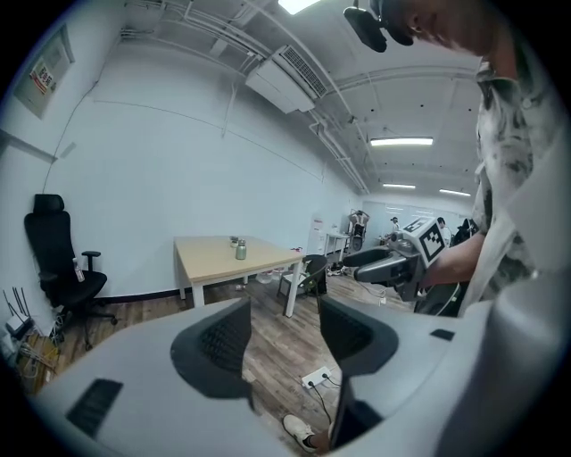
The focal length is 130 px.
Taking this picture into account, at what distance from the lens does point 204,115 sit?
4.027ft

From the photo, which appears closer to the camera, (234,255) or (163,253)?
(234,255)

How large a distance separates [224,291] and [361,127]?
4.728 m

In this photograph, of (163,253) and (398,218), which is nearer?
(163,253)

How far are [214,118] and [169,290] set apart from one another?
2.239m

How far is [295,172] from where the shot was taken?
2.608 meters

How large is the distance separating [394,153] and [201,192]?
5.564m

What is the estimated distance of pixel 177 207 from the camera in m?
1.271

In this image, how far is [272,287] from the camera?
6.681 feet

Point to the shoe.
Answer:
(299, 431)

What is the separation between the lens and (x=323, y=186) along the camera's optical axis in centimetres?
350.6

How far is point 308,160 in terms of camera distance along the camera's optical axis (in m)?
2.847

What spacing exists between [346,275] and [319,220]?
4.709 feet

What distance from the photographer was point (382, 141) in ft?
6.876

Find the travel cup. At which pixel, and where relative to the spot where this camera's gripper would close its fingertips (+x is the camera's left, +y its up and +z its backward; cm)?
(239, 251), offset (33.0, -10.2, -81.7)

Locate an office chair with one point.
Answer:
(53, 260)

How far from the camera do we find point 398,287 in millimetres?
197

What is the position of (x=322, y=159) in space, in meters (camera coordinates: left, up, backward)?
(-1.002, 1.872, -3.290)

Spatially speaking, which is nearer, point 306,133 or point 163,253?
point 163,253

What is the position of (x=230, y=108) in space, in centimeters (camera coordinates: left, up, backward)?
(72.9, 163.1, -138.0)

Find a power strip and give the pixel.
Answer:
(314, 379)
